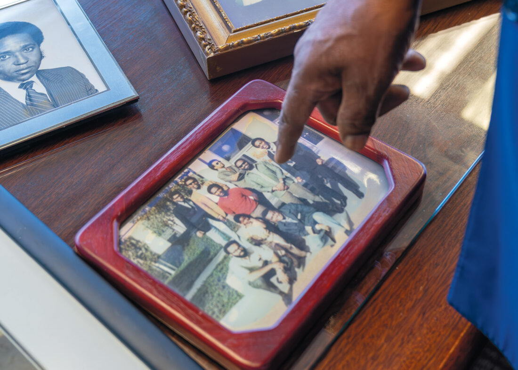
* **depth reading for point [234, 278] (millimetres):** 540
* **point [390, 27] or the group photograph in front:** point [390, 27]
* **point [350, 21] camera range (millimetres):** 481
